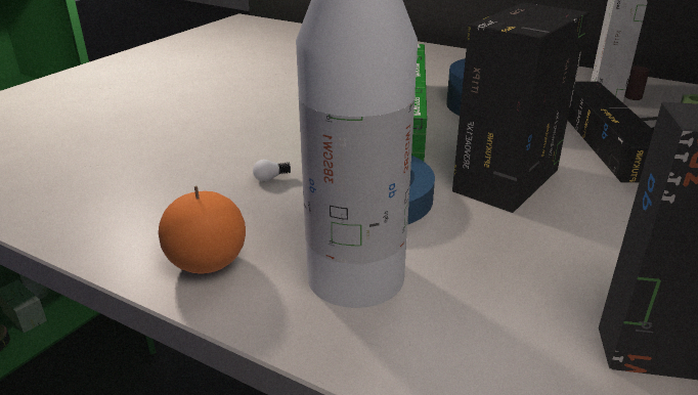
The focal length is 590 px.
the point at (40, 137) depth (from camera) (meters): 0.686
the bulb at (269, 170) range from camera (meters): 0.582
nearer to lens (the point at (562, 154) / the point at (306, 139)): point at (306, 139)
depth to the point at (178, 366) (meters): 1.433
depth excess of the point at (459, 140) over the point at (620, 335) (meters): 0.184
